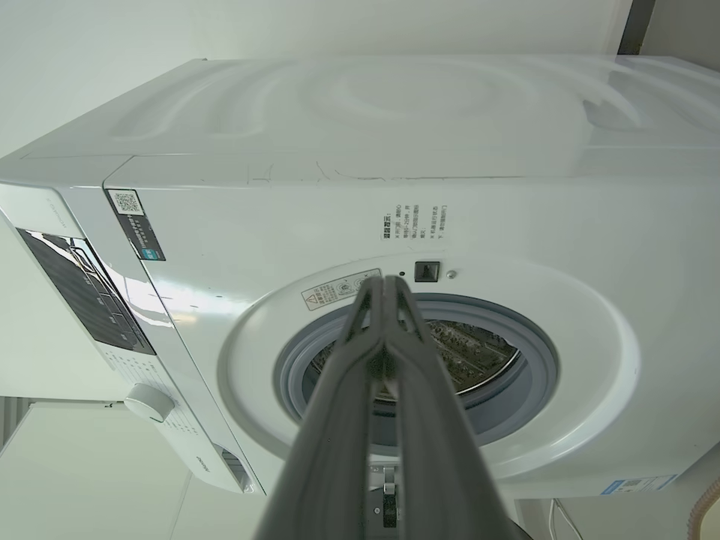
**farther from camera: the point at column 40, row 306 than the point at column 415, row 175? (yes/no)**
Yes

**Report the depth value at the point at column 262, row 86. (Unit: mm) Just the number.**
461

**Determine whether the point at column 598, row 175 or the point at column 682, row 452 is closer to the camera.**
point at column 598, row 175

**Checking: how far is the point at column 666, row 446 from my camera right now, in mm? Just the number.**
493

